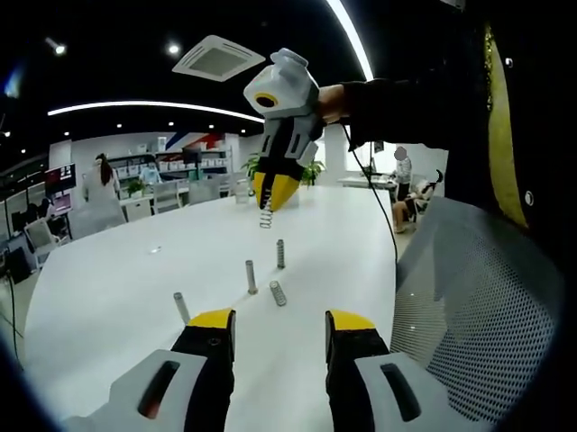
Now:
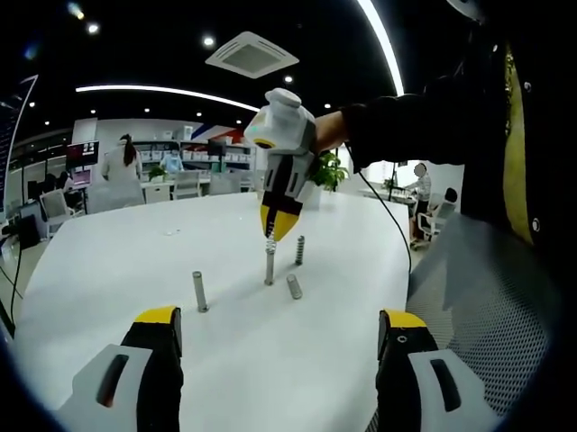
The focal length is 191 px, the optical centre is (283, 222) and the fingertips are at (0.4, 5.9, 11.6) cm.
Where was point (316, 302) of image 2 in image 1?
[302, 307]
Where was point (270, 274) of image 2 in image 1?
[252, 283]
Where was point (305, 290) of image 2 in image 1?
[290, 296]
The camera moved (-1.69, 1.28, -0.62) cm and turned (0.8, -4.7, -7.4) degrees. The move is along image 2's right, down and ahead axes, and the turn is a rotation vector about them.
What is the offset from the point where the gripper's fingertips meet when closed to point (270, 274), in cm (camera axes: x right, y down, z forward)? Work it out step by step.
Match in image 1: (252, 283)
Lens distortion: too large to triangulate
Depth by eye ≈ 30.2 cm
Right of the camera ≈ -2.3 cm
Down from the camera ≈ 8.3 cm
Offset = (right, down, depth) - fingertips = (-2.3, 8.3, 30.2) - (0.4, 5.9, 11.6) = (-2.7, 2.4, 18.6) cm
If I closed now, would that point be between the fingertips? no
